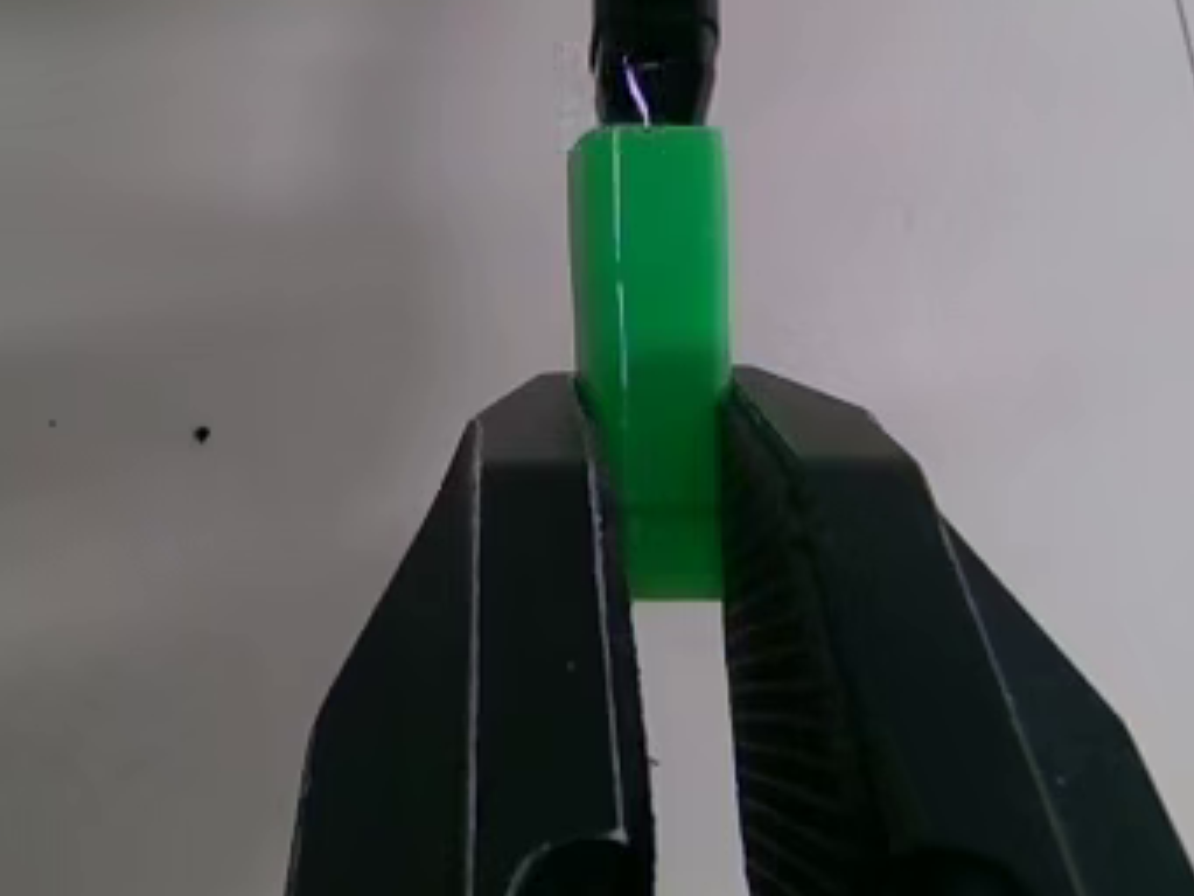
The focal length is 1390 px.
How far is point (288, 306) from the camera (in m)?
0.153
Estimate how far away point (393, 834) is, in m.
0.061
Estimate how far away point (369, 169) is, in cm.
16.2
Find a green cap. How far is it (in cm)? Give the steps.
Position in the image: (653, 327)
Edges: (649, 127), (649, 600)
Apparent size = 600 - 127 = 473 px
Actual size ≈ 3.4 cm
Depth = focal length × actual size / apparent size = 1390 × 3.4 / 473 = 10.0 cm
